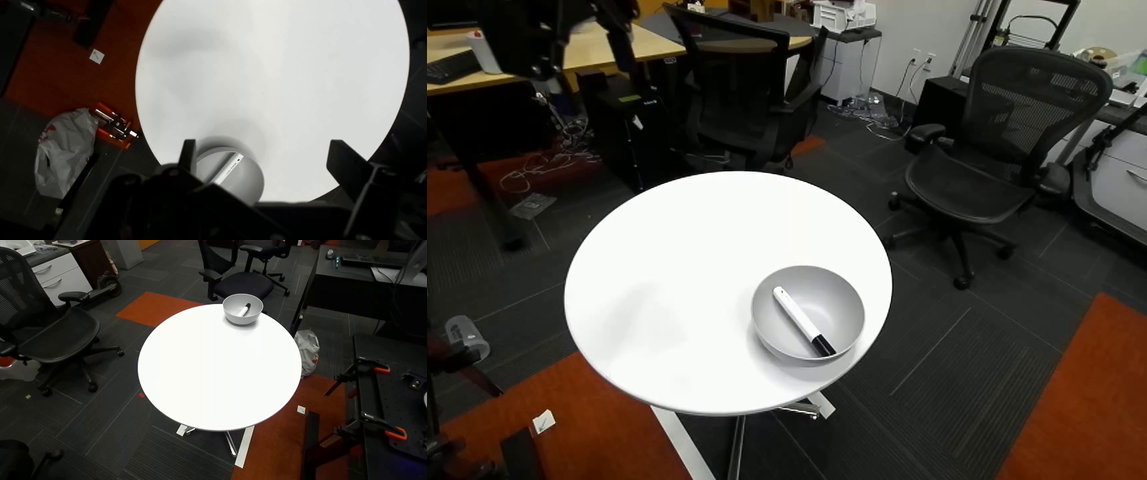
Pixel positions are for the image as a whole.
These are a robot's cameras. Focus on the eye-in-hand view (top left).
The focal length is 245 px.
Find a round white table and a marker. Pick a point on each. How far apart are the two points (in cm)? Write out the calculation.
Round white table: at (316, 83), depth ≈ 53.8 cm
Marker: at (229, 169), depth ≈ 50.9 cm
Gap across the image ≈ 26.6 cm
Depth gap = 53.8 − 50.9 = 2.9 cm
Distance = √(gap across the image² + depth gap²) = √(26.6² + 2.9²) = 26.8 cm
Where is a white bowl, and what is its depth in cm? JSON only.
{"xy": [250, 181], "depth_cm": 54.7}
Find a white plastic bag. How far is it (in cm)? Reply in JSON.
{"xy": [66, 152], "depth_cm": 98.2}
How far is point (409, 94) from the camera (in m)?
1.603
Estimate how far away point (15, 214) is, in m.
1.408
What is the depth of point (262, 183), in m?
0.511
